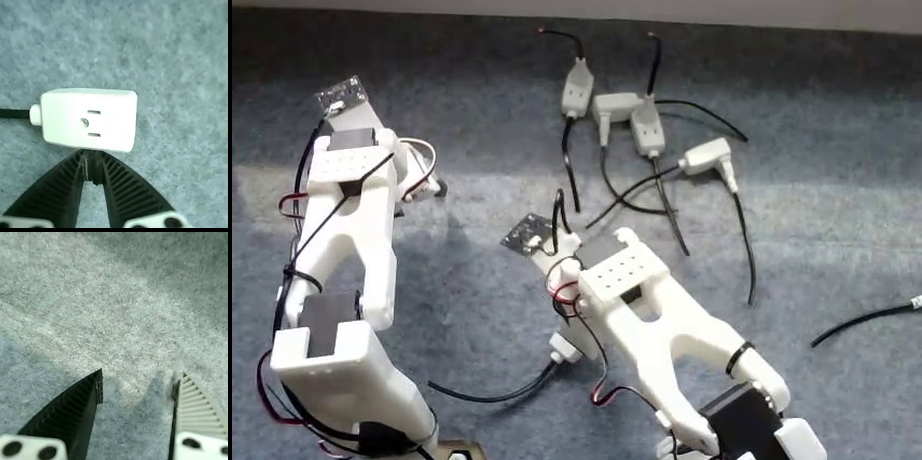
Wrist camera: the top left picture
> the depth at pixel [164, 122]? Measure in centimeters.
Approximately 13.1 cm.
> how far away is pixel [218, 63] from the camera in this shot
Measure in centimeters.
Approximately 11.3 cm.
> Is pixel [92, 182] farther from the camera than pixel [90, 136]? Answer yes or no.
Yes
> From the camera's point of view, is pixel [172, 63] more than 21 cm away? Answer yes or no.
No
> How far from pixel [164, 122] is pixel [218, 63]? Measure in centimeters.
Best guess: 4.3 cm.
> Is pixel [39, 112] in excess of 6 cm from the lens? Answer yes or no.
Yes
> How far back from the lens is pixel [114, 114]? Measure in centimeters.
That's 9.8 cm.
